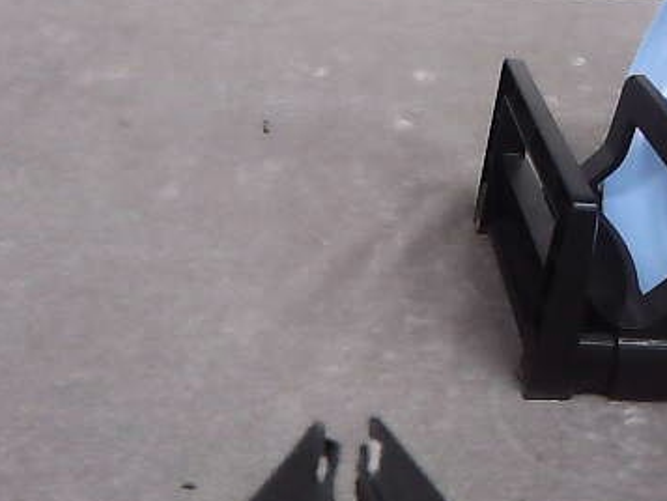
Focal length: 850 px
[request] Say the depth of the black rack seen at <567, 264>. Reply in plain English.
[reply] Seen from the camera, the black rack seen at <567, 264> lies at a depth of 10.5 inches.
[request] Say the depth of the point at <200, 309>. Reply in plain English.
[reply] Seen from the camera, the point at <200, 309> lies at a depth of 13.1 inches.
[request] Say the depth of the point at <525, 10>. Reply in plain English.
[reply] Seen from the camera, the point at <525, 10> lies at a depth of 26.1 inches.
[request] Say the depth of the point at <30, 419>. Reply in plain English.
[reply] Seen from the camera, the point at <30, 419> lies at a depth of 11.0 inches.
